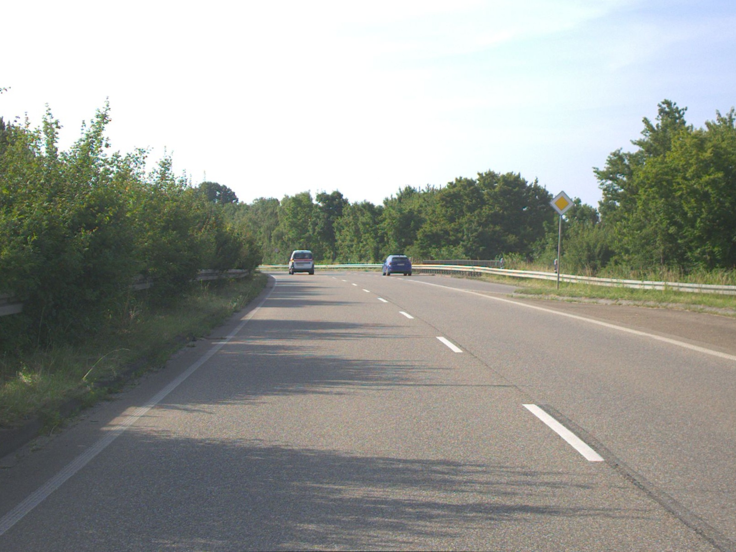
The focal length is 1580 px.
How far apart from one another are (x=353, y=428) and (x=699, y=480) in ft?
12.1

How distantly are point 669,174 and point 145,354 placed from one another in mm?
47459

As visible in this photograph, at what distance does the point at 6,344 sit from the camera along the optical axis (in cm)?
1711

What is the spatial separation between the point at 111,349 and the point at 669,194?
158 ft

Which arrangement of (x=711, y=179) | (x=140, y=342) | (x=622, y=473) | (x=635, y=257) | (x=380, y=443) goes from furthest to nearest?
(x=635, y=257), (x=711, y=179), (x=140, y=342), (x=380, y=443), (x=622, y=473)

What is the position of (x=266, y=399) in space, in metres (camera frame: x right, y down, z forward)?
(-1.00, 1.21, 15.54)

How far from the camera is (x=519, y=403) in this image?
15.3 metres

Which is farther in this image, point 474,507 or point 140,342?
point 140,342

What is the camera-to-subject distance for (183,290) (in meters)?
33.0

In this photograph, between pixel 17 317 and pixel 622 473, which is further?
pixel 17 317

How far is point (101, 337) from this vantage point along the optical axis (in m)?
20.6

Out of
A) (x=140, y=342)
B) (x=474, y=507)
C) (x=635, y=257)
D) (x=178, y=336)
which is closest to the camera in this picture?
(x=474, y=507)

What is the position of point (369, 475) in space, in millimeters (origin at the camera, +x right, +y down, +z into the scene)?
(8, 1308, 10420)

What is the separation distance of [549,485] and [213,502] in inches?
85.4

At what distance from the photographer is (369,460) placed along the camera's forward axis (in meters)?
11.2

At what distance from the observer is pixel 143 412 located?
14361 mm

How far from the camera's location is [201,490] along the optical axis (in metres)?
9.83

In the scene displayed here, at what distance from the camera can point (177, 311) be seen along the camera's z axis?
28.1 metres

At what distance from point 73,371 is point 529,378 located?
533 cm

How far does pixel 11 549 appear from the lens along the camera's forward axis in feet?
25.7

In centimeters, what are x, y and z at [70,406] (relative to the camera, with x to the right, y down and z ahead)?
(-251, 109, 1329)

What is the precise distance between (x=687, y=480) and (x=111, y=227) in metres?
11.0

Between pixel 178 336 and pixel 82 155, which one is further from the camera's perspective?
pixel 178 336
